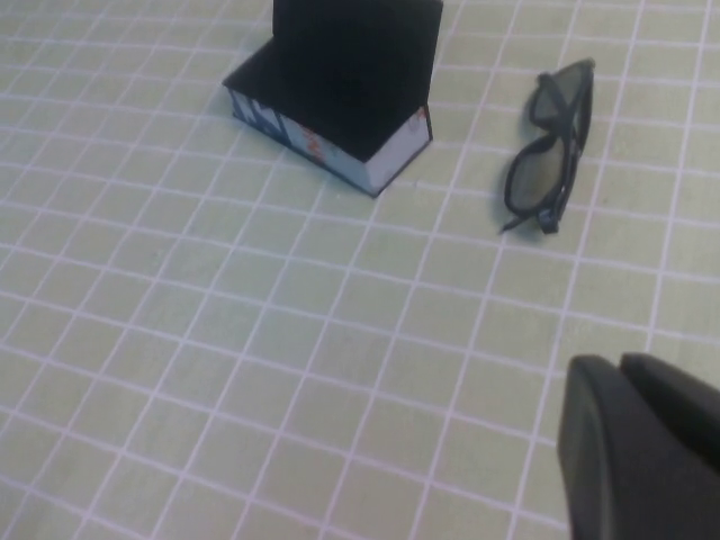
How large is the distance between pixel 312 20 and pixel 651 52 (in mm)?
256

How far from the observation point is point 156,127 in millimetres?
613

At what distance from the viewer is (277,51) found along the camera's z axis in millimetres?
552

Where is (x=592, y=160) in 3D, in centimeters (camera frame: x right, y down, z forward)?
(16.3, -8.6, 47.7)

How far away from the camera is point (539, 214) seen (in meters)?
0.440

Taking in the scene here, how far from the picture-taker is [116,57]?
68.4 centimetres

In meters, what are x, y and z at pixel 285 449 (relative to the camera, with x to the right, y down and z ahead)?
(-0.044, 0.099, 0.411)

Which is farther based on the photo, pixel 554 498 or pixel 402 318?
pixel 402 318

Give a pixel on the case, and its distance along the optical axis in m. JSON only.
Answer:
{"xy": [336, 101], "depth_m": 0.505}

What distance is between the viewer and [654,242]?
433 mm

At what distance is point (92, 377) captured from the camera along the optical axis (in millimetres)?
474

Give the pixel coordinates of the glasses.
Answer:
(551, 153)

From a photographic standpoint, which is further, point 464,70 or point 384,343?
point 464,70

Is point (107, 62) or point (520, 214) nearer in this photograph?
point (520, 214)

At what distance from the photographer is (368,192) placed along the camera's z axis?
19.78 inches

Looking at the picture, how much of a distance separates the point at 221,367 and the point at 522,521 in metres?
0.212

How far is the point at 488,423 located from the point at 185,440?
0.188 metres

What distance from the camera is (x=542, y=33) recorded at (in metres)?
0.556

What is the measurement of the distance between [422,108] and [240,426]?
25.4 centimetres
